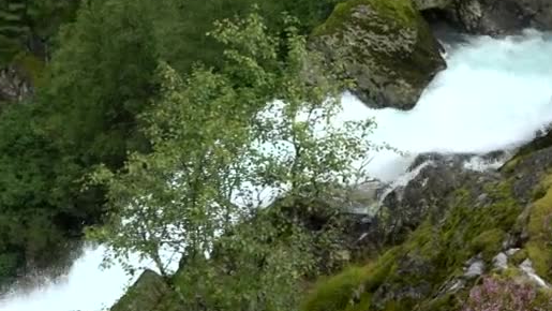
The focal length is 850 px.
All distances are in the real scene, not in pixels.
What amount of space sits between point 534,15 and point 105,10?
47.1 feet

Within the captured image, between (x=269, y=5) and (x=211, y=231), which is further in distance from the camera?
(x=269, y=5)

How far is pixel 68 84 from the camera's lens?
93.3ft

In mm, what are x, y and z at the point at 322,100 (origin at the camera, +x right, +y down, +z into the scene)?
(644, -772, 11848)

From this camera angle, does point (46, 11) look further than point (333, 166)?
Yes

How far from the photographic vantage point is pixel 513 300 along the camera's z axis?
26.6 ft

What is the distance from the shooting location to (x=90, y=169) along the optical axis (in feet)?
86.3

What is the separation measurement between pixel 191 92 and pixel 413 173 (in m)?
11.3

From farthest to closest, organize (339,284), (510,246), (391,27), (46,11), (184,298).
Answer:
1. (46,11)
2. (391,27)
3. (339,284)
4. (184,298)
5. (510,246)

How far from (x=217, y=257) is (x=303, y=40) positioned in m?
3.38

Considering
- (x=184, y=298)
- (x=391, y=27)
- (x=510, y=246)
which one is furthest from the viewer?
(x=391, y=27)

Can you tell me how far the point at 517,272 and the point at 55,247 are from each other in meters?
20.8

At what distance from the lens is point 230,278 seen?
36.8 ft

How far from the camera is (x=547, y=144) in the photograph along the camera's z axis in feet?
67.8

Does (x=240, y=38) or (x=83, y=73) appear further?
(x=83, y=73)

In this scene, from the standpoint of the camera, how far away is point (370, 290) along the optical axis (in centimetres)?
1255

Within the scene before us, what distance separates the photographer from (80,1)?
34.2m

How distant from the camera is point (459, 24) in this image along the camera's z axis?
1126 inches

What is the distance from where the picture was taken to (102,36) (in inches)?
1063

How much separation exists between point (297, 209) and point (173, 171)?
91.1 inches

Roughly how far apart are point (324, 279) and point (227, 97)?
5.71 m

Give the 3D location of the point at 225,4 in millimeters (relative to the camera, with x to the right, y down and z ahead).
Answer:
(-1550, -4634, 26046)

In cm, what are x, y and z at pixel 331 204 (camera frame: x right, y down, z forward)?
(87, 76, 1318)
